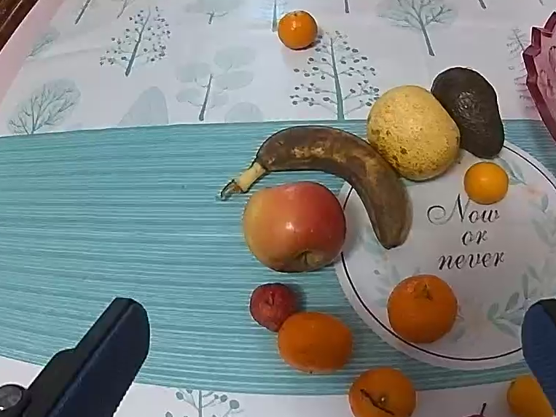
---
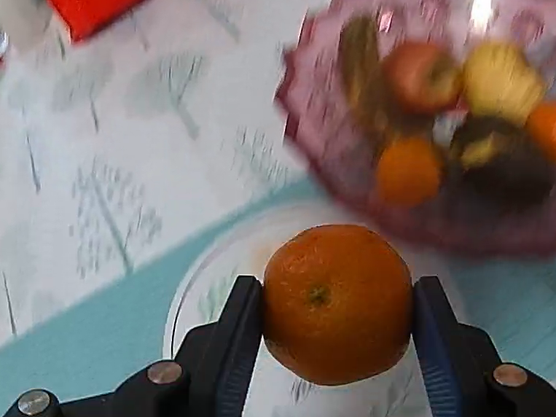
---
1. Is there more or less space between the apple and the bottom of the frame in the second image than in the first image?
more
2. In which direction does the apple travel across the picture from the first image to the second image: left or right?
right
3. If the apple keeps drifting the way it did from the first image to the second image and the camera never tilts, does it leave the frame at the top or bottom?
top
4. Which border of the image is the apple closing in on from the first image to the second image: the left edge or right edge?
right edge
